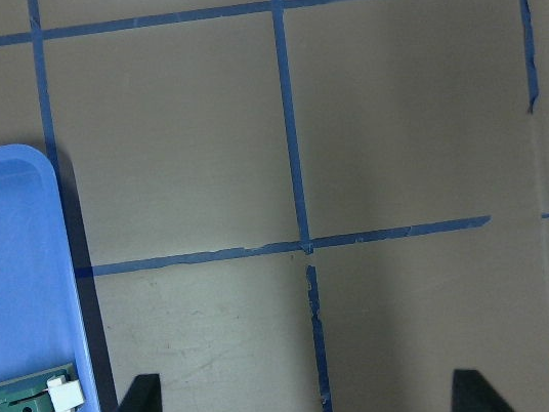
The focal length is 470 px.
[request] What depth does the camera see the spot at [174, 358] at in cm? A rough figure will do. Return JSON.
[reply] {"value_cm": 48}
[request] Work out how far the spot at [446, 96] is from the camera's viewpoint. Report lengths in cm. A rough figure will do. Return JSON.
[reply] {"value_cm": 47}
[request] Tell me how far into the scene the spot at [444, 222] sits, measured from the camera. Report lengths in cm. A rough figure will do. Return JSON.
[reply] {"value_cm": 48}
[request] Quick one: depth of the spot at [441, 301] in cm? A rough figure will do. Return JSON.
[reply] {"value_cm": 48}
